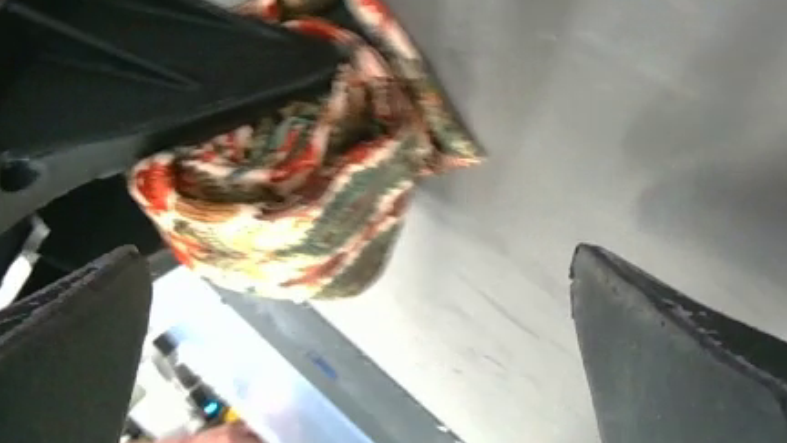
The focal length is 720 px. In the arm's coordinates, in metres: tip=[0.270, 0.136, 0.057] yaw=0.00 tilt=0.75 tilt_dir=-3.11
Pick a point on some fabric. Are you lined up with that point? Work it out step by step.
Fabric: at (283, 208)
Going straight down, the gripper lands at: (498, 136)
Offset right in the picture ≈ -0.023 m
Offset up in the picture ≈ -0.002 m
Picture right, in the arm's axes = (cos(yaw), sin(yaw)) = (cos(0.00), sin(0.00)) = (1.000, 0.000)
Picture up, in the arm's axes = (-sin(yaw), cos(yaw)) = (0.000, 1.000)
Move = offset right * picture right + offset up * picture up = -0.023 * (1.000, 0.000) + (-0.002) * (0.000, 1.000) = (-0.023, -0.002) m
New position = tip + move = (0.270, 0.136) + (-0.023, -0.002) = (0.247, 0.134) m
Distance to move = sqrt((-0.023)^2 + (-0.002)^2) = 0.023 m
Lined up (within 0.02 m)? 0.023 >= 0.02, so no
